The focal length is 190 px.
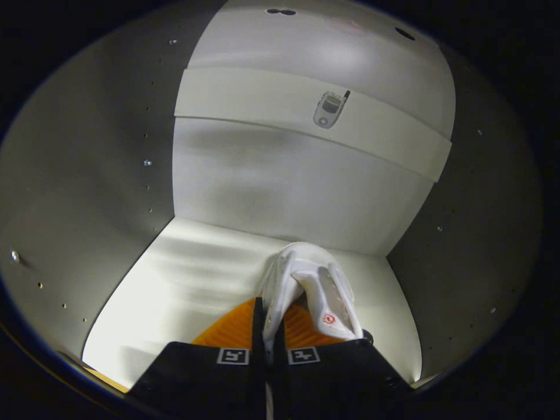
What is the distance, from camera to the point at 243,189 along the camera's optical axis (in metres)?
0.224

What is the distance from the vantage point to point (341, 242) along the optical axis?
258 millimetres

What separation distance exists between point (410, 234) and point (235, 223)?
250 millimetres

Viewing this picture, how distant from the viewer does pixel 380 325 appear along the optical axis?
0.499 ft

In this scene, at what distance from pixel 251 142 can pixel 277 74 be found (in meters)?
0.095

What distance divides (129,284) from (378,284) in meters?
0.294

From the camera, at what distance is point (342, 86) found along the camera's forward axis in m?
0.153

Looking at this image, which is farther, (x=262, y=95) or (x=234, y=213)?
(x=234, y=213)

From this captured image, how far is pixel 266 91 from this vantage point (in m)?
0.162

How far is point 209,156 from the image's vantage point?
20.2 centimetres

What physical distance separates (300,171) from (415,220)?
18.5 centimetres

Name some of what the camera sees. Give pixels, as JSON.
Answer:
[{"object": "lighter horizontal band", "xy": [253, 99]}, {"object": "shoe cabinet", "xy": [77, 192]}]

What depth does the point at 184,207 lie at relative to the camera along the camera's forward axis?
0.790 feet

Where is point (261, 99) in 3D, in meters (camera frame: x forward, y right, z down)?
(0.167, -0.018, -0.132)

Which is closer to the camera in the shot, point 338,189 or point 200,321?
point 200,321

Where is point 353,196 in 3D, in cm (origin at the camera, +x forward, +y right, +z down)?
(22.0, 8.9, -2.0)

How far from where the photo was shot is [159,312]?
0.121 m
